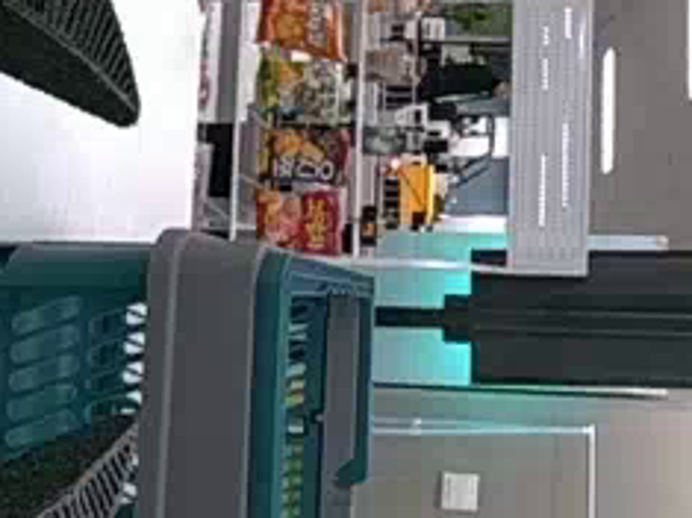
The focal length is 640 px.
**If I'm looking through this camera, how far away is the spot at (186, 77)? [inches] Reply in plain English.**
The spot at (186, 77) appears at a camera distance of 30.9in.

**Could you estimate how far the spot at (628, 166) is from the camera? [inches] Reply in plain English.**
The camera sees the spot at (628, 166) at a depth of 201.6in.

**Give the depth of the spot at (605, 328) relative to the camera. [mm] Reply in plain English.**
Relative to the camera, the spot at (605, 328) sits at a depth of 1434mm.

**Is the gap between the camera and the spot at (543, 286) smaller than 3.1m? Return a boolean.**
true

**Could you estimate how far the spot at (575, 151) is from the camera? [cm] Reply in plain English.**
The distance from the camera to the spot at (575, 151) is 152.9cm.

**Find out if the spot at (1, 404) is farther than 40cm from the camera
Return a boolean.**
false

